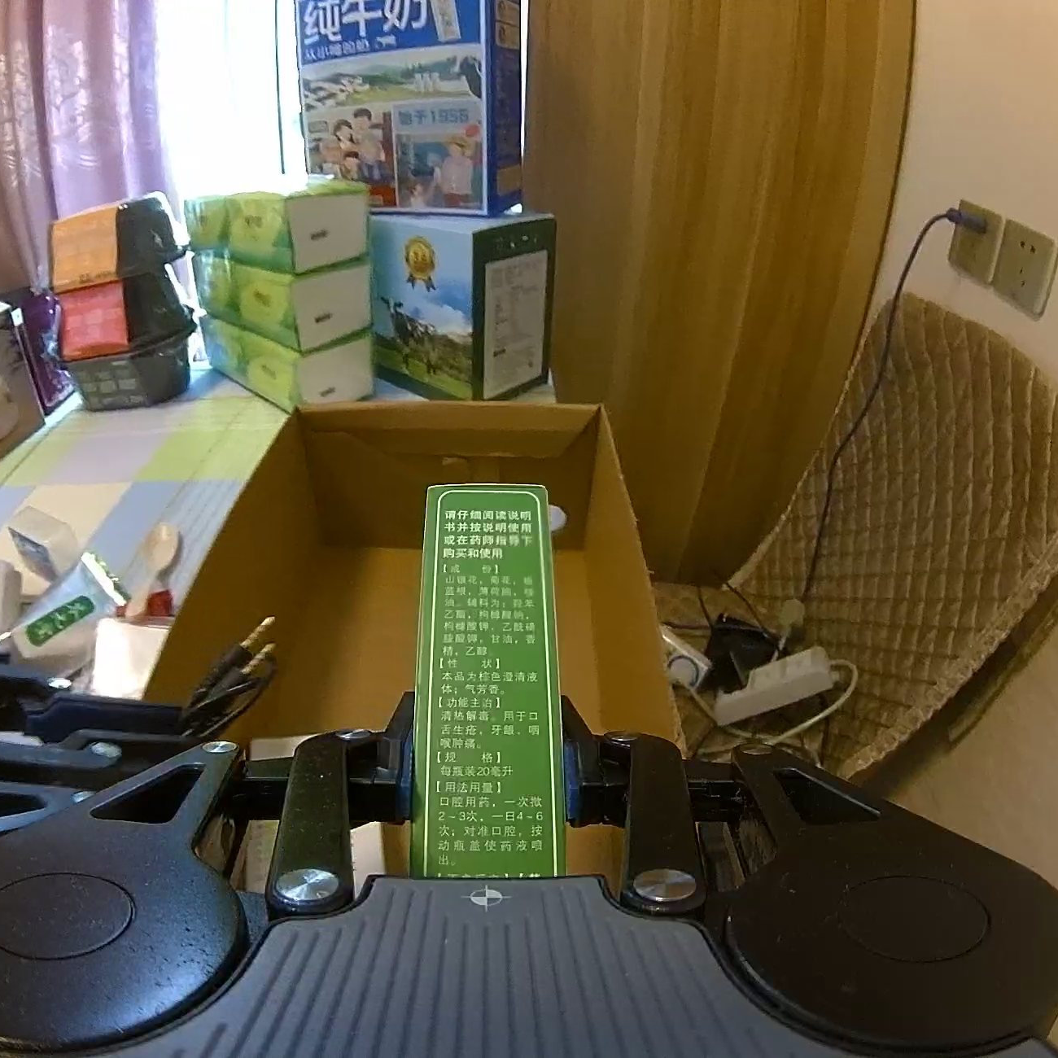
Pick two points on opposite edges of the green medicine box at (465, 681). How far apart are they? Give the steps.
Real size ≈ 2.7 cm
Endpoints: (415, 681), (559, 681)
Size in the image = 559 - 415 = 144 px
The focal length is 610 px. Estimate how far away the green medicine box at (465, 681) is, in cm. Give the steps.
Distance from the camera = focal length × real size / size in the image = 610 × 2.7 / 144 = 11.4 cm
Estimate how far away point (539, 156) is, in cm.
58.4
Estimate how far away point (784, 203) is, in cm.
60.4
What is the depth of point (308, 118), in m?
0.510
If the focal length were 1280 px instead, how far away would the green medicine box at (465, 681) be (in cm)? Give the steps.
Distance from the camera = focal length × real size / size in the image = 1280 × 2.7 / 144 = 24.0 cm
